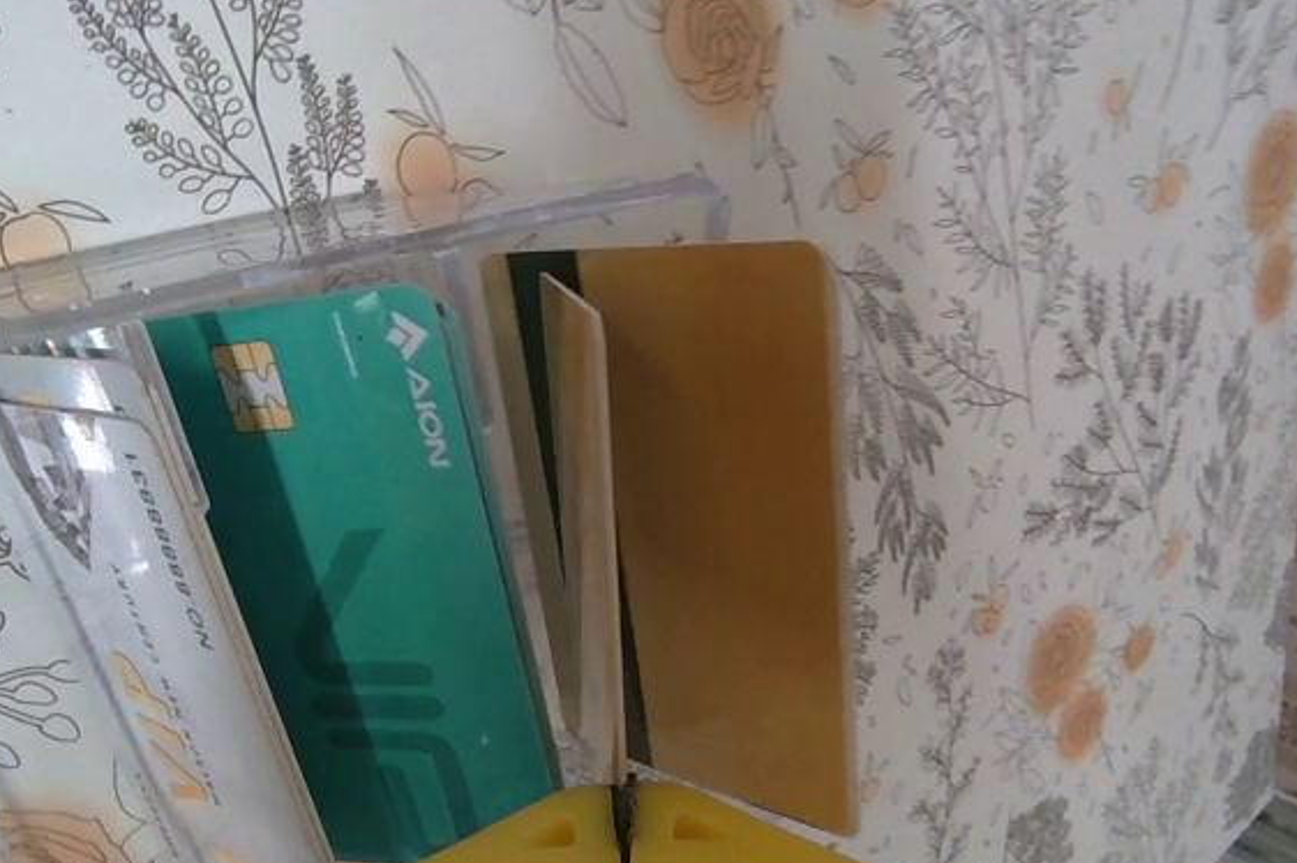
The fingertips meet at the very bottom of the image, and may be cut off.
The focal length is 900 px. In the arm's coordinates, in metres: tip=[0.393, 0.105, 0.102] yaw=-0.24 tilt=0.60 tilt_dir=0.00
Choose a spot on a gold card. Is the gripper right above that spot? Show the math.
Gold card: pixel (730, 515)
Spot straight below the gripper: (482, 703)
Offset right in the image: about 0.034 m
Offset up in the image: about 0.023 m
Image right, in the arm's axes = (cos(yaw), sin(yaw)) = (cos(-0.24), sin(-0.24)) = (0.971, -0.238)
Image up, in the arm's axes = (-sin(yaw), cos(yaw)) = (0.238, 0.971)
Move = offset right * image right + offset up * image up = 0.034 * (0.971, -0.238) + 0.023 * (0.238, 0.971) = (0.038, 0.014) m
New position = tip + move = (0.393, 0.105) + (0.038, 0.014) = (0.431, 0.119) m
Length of the move = sqrt(0.038^2 + 0.014^2) = 0.040 m
Lined up (within 0.02 m)? 0.040 >= 0.02, so no
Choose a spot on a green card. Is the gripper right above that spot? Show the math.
Green card: pixel (361, 584)
Spot straight below the gripper: (482, 703)
Offset right in the image: about -0.011 m
Offset up in the image: about 0.016 m
Image right, in the arm's axes = (cos(yaw), sin(yaw)) = (cos(-0.24), sin(-0.24)) = (0.971, -0.238)
Image up, in the arm's axes = (-sin(yaw), cos(yaw)) = (0.238, 0.971)
Move = offset right * image right + offset up * image up = -0.011 * (0.971, -0.238) + 0.016 * (0.238, 0.971) = (-0.007, 0.018) m
New position = tip + move = (0.393, 0.105) + (-0.007, 0.018) = (0.386, 0.123) m
Length of the move = sqrt((-0.007)^2 + 0.018^2) = 0.019 m
Lined up (within 0.02 m)? 0.019 < 0.02, so yes
